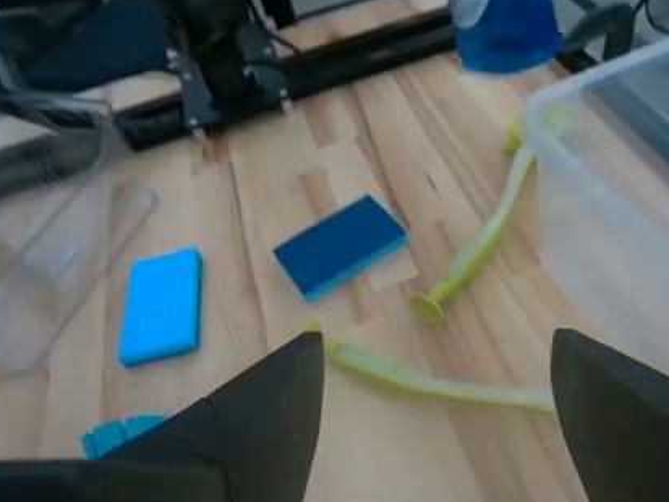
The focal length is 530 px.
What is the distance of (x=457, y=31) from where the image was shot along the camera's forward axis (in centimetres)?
27.6

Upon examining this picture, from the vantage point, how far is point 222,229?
52.6 centimetres

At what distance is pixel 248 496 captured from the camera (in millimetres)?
64

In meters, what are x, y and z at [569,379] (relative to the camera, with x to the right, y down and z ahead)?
(0.043, 0.024, 0.092)

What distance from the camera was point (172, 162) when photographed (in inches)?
24.31

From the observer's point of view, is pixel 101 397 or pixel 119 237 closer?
pixel 101 397

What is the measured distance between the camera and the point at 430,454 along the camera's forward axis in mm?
340

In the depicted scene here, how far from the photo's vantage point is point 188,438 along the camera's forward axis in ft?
0.208

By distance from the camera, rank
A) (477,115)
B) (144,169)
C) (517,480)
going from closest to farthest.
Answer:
(517,480) < (477,115) < (144,169)

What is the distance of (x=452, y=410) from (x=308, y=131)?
1.182 ft

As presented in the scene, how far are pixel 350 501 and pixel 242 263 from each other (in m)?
0.236

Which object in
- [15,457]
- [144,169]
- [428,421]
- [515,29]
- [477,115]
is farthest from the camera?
[144,169]

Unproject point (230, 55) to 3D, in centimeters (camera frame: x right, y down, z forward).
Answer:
(-11.2, -21.6, 59.9)

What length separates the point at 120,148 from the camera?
0.534m

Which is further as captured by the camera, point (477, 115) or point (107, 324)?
point (477, 115)

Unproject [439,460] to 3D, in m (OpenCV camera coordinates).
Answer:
(0.069, 0.138, 0.336)

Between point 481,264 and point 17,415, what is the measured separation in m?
0.393

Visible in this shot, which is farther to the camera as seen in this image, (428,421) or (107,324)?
(107,324)

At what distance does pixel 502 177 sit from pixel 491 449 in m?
0.258

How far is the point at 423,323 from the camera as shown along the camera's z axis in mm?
405

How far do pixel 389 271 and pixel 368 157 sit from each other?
15.1 centimetres

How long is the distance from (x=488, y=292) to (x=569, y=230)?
9.0cm

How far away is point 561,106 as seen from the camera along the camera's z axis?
0.317 meters
